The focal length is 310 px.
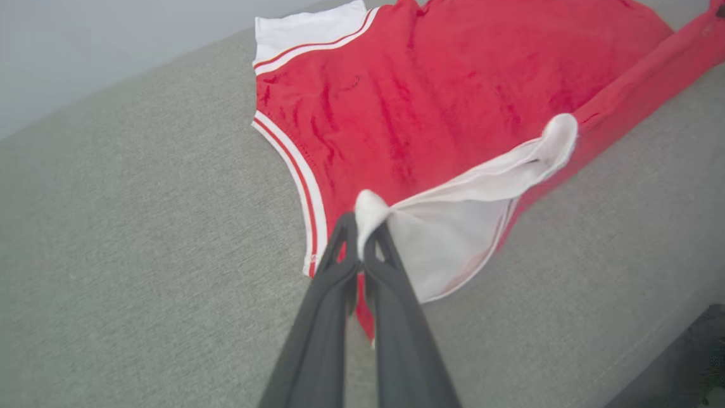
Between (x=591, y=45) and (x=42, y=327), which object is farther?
(x=591, y=45)

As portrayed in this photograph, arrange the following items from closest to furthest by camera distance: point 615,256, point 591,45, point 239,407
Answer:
point 239,407, point 615,256, point 591,45

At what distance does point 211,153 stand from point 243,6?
0.374 meters

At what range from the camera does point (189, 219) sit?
0.245 m

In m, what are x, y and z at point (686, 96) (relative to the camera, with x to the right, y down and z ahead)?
(0.305, -0.101, 0.267)

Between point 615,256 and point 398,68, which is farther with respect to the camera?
point 398,68

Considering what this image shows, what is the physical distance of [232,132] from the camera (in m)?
0.287

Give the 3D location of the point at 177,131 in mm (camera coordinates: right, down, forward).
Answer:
(-176, -69, 300)

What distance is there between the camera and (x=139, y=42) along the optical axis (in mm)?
481

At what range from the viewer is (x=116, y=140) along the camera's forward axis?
306 mm

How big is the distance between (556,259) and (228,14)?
22.95 inches

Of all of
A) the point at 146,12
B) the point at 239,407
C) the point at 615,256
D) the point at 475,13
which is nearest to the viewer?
the point at 239,407

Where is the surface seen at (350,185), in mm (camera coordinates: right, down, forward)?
(-9, -15, 239)

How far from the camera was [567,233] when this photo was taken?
0.220 m

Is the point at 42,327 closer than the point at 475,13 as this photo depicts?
Yes

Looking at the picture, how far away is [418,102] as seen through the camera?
0.275m

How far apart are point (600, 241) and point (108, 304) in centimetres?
35.3

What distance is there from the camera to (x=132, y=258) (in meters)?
0.234

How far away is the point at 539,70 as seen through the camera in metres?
0.283

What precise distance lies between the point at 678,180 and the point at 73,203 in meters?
0.511

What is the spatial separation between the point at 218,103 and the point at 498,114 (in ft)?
0.871

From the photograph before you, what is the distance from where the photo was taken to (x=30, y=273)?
242 millimetres

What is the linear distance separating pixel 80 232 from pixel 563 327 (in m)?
0.369
